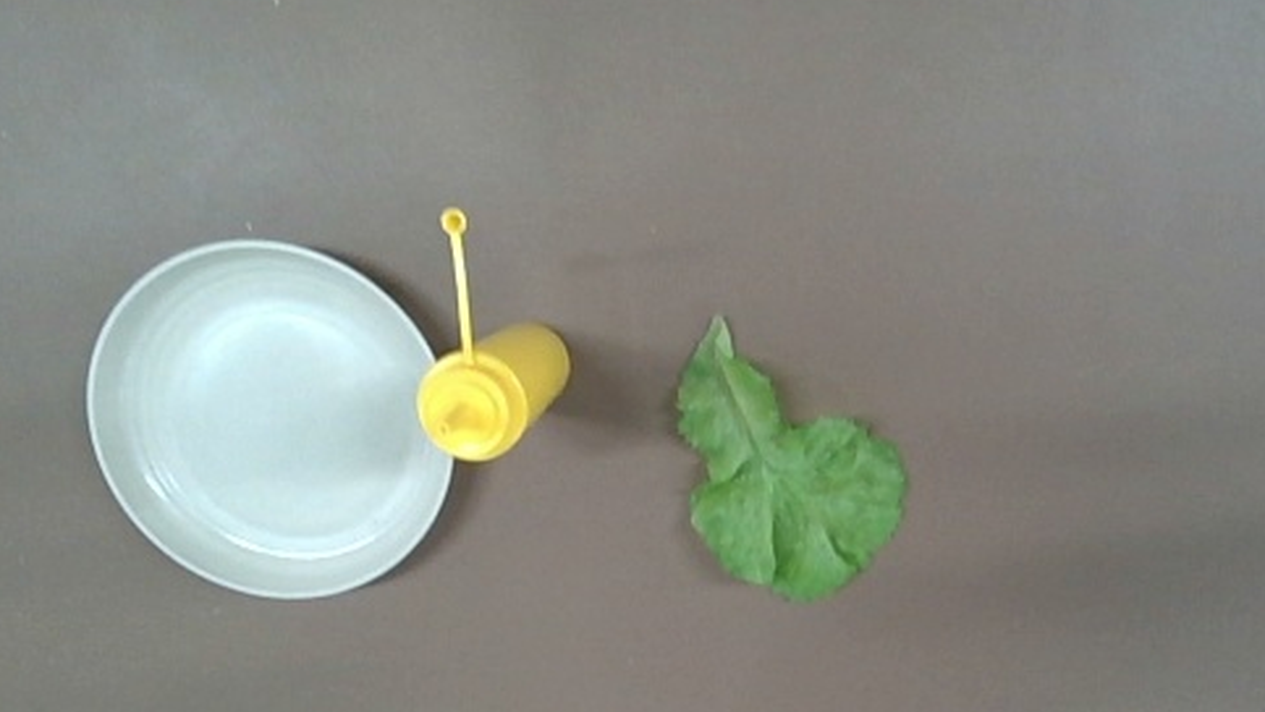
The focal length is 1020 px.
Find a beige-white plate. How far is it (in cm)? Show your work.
Location: (268, 420)
Edges: (269, 242), (269, 598)
Size in the image = 598 - 242 = 356 px
Actual size ~ 20.1 cm
Distance = focal length * actual size / size in the image = 1020 * 20.1 / 356 = 57.6 cm
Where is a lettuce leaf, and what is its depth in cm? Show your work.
Location: (787, 485)
Edges: (677, 409), (872, 554)
Size in the image = sqrt((872 - 677)**2 + (554 - 409)**2) = 243 px
Actual size ~ 14.2 cm
Distance = focal length * actual size / size in the image = 1020 * 14.2 / 243 = 59.6 cm
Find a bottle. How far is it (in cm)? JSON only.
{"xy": [488, 388], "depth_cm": 41.4}
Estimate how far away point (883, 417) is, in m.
0.579
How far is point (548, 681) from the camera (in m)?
0.620
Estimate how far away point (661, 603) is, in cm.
60.8
